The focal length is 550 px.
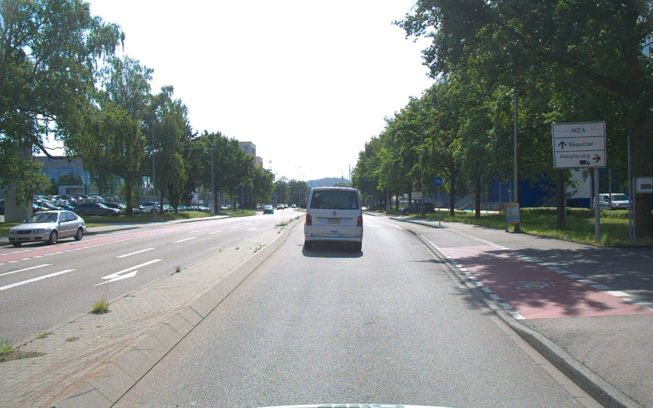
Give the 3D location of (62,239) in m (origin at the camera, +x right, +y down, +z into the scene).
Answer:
(-11.96, 1.65, 24.39)

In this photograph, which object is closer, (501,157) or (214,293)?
(214,293)

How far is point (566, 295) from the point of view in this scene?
8917mm

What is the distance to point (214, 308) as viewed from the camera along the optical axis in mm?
7701

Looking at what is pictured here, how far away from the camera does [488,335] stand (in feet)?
21.8

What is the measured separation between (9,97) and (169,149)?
65.6 ft

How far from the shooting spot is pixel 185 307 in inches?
275

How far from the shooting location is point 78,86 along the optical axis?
34275 mm

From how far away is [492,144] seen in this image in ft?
104

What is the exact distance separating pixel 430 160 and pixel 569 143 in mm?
30282

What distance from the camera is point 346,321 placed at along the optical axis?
24.1ft

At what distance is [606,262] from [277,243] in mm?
10356

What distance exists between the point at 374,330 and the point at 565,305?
324 centimetres

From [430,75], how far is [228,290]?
1452 cm

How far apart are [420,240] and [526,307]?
1537 cm

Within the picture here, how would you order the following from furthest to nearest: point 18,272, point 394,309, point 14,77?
point 14,77 → point 18,272 → point 394,309

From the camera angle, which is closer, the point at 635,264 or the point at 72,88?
the point at 635,264

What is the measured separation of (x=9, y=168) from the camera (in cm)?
3738

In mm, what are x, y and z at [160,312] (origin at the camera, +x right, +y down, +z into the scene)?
(-2106, 1303, 6730)

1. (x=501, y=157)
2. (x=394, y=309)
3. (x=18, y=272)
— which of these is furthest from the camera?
(x=501, y=157)

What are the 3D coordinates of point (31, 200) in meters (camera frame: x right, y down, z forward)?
(-21.37, -0.03, 39.08)

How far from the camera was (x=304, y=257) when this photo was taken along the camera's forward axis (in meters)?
15.2

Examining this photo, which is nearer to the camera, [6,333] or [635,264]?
[6,333]
